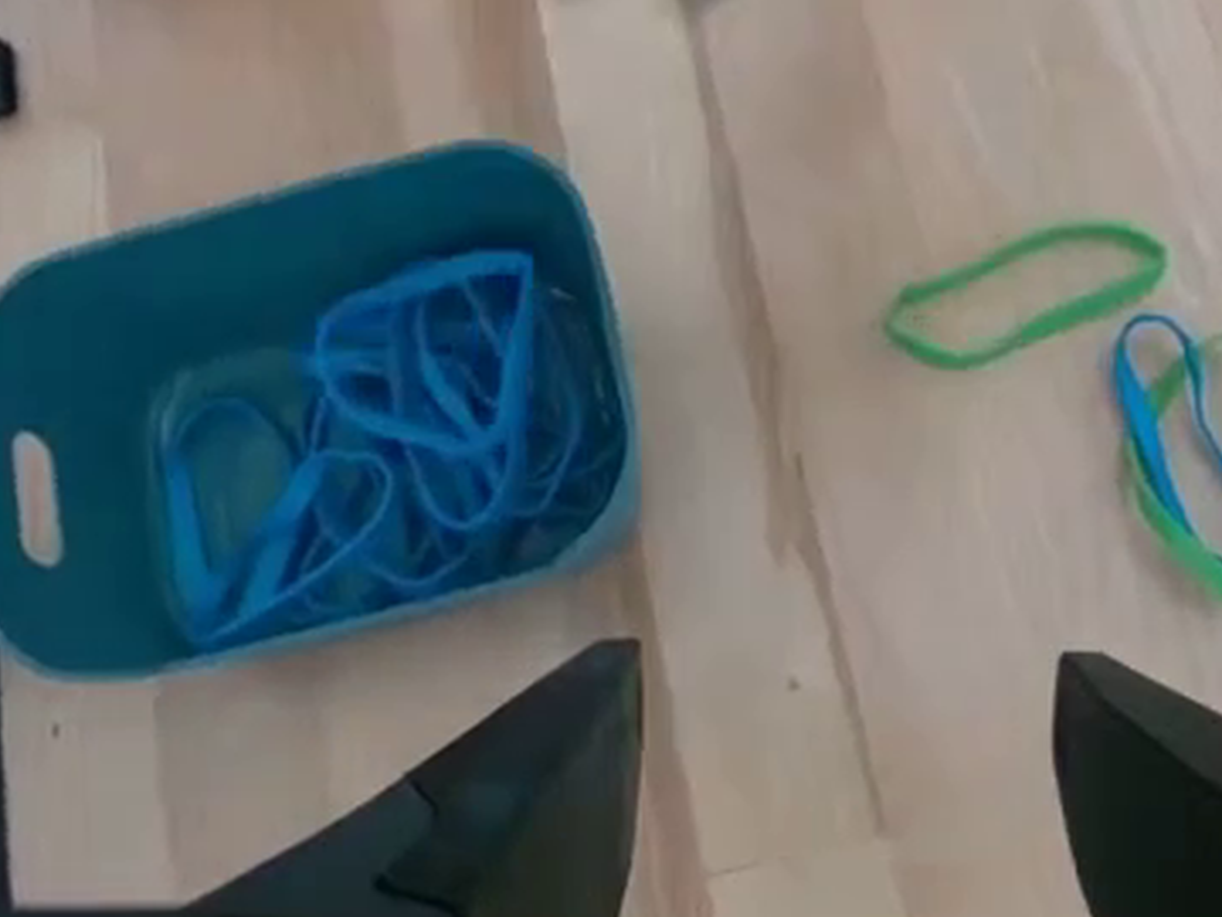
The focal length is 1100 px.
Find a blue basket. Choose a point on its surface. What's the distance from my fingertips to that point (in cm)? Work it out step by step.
Where the fingertips would meet: pixel (858, 687), depth ≈ 10.9 cm
Blue basket: pixel (293, 392), depth ≈ 30.9 cm
Forward = object depth − fingertip depth = 30.9 − 10.9 = 20.0 cm
Right of the fingertips ≈ -14.0 cm
Down from the fingertips ≈ -4.9 cm
Total distance = √(forward² + right² + down²) = √(20.0² + (-14.0)² + (-4.9)²) = 24.9 cm
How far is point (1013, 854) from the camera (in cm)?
27.3
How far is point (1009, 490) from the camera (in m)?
0.29
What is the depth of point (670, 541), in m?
0.30
